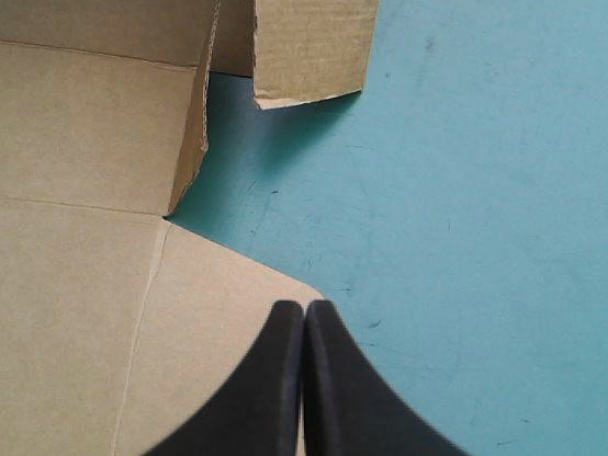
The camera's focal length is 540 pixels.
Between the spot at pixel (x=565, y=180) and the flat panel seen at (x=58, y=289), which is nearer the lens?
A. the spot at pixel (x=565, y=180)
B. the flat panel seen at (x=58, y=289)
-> B
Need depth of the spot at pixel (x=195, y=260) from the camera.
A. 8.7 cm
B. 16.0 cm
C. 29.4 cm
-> C
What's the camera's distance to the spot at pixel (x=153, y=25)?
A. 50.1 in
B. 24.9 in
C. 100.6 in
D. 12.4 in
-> D
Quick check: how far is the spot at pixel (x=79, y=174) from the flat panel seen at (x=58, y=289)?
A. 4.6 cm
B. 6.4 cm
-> B
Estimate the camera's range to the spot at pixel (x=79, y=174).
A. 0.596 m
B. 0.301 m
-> B
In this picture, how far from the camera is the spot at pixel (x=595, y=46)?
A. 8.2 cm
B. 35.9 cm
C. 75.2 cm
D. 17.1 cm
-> B
